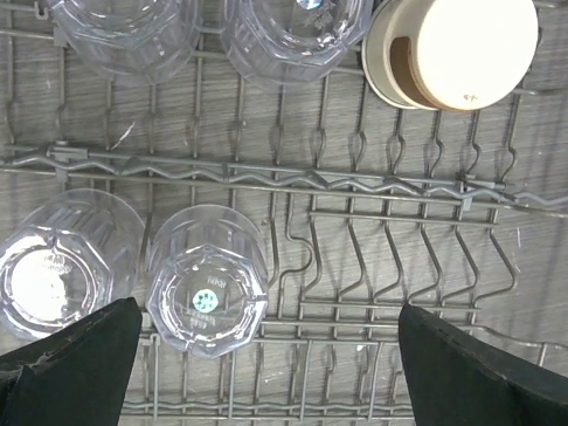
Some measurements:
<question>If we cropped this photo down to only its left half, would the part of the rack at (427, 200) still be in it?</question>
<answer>no</answer>
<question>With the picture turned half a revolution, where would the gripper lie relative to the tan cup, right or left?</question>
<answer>right</answer>
